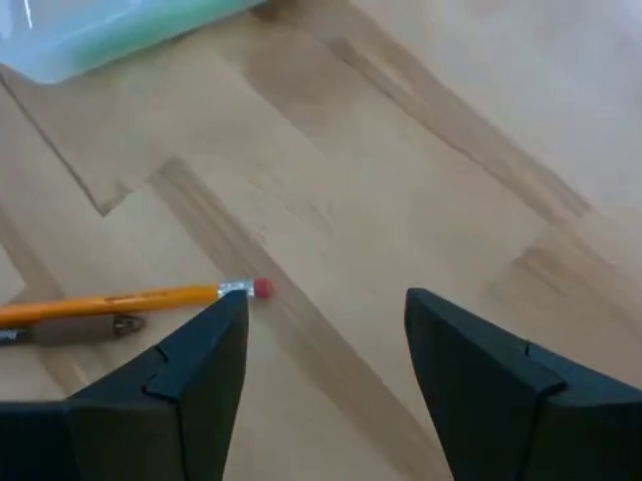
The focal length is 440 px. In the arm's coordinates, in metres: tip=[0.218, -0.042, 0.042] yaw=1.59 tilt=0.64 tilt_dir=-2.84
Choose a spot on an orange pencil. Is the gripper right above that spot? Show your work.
Orange pencil: pixel (56, 311)
Going straight down, the gripper lands at: (354, 327)
Offset right in the image ≈ -0.121 m
Offset up in the image ≈ 0.007 m
Image right, in the arm's axes = (cos(yaw), sin(yaw)) = (cos(1.59), sin(1.59)) = (-0.019, 1.000)
Image up, in the arm's axes = (-sin(yaw), cos(yaw)) = (-1.000, -0.019)
Move = offset right × image right + offset up × image up = -0.121 × (-0.019, 1.000) + 0.007 × (-1.000, -0.019) = (-0.005, -0.121) m
Goal = tip + move = (0.218, -0.042) + (-0.005, -0.121) = (0.213, -0.163) m
Distance to move = √((-0.005)² + (-0.121)²) = 0.121 m
Lined up (within 0.02 m)? 0.121 ≥ 0.02, so no
